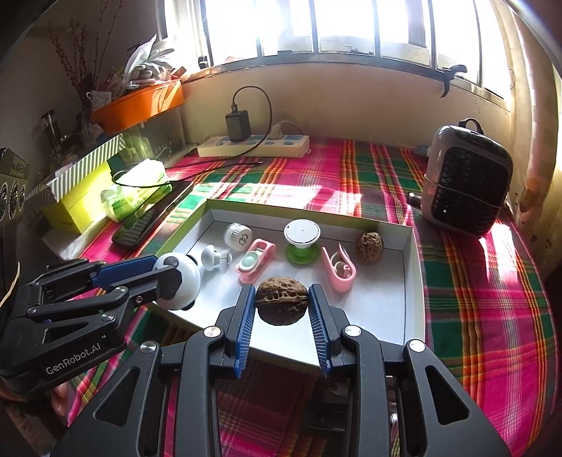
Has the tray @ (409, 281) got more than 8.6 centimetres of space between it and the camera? yes
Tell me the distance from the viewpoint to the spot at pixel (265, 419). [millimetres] The camera is 113 millimetres from the spot at pixel (265, 419).
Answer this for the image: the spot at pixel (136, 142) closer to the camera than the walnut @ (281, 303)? no
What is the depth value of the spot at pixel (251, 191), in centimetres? The camera is 32.0 centimetres from the spot at pixel (251, 191).
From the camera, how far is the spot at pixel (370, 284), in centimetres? Somewhere near 18.6 centimetres.
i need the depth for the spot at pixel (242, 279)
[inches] 7.9 inches.
